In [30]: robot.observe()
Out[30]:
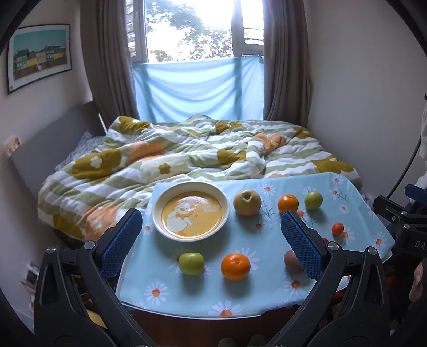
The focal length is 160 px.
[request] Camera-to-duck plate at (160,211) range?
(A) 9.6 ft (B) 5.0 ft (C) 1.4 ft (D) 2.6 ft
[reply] C
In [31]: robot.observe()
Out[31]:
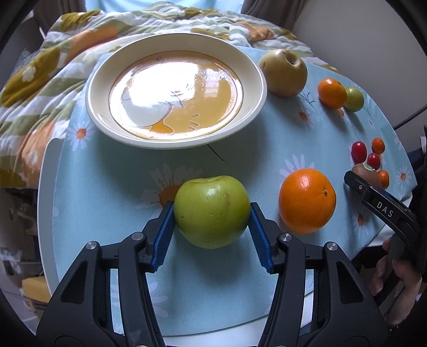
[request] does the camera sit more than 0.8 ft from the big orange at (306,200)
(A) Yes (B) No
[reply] B
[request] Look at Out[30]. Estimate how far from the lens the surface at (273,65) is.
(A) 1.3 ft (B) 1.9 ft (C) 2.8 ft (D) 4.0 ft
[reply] D
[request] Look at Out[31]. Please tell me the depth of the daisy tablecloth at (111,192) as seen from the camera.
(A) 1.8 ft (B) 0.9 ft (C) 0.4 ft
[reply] C
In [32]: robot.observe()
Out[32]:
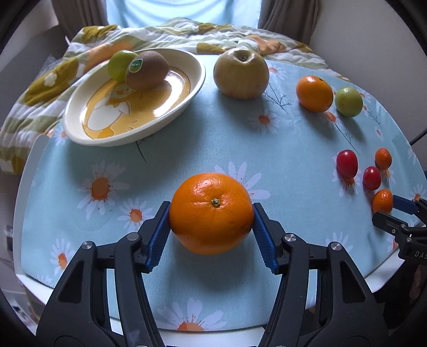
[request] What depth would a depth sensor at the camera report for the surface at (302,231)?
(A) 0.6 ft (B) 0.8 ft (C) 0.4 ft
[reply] C
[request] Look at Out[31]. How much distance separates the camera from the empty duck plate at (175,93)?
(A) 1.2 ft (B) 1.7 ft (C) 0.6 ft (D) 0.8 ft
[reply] C
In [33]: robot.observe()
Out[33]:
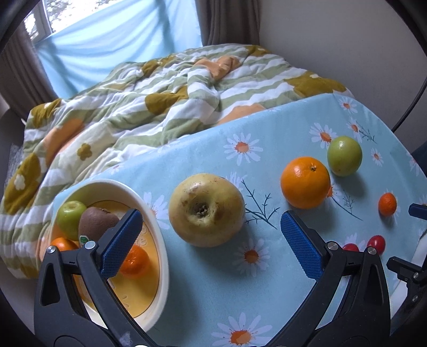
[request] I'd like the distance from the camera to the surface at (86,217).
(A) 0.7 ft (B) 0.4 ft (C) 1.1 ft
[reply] B
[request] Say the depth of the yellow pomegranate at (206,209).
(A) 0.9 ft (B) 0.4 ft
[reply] B
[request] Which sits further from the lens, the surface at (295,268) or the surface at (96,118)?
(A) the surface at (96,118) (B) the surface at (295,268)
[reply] A
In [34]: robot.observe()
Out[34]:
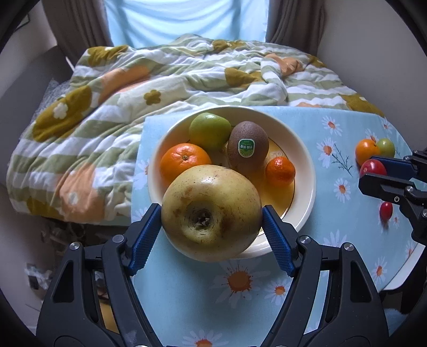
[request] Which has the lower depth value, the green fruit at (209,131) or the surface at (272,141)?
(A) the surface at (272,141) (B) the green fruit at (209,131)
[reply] B
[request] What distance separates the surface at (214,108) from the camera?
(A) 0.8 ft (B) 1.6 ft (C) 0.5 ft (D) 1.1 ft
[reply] A
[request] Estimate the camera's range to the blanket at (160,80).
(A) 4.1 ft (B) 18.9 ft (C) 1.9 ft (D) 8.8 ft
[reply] C
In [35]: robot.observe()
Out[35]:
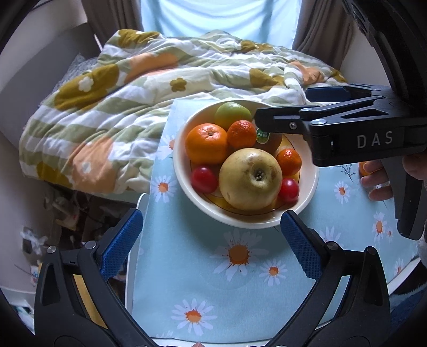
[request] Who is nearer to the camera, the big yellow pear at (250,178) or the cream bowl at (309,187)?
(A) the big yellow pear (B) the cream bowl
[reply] A
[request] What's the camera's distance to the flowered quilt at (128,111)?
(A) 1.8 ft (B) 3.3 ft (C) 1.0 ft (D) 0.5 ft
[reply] A
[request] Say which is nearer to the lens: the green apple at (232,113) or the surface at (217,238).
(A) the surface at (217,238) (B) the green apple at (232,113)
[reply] A
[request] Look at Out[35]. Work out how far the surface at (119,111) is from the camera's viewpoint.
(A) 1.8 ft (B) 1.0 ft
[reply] A
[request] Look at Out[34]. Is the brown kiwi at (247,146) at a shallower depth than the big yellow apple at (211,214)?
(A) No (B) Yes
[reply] A
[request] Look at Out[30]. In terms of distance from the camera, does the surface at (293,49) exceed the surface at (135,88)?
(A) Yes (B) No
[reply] B
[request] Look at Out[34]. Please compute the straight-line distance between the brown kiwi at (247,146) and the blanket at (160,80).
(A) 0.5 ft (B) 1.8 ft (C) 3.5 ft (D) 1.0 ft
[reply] B
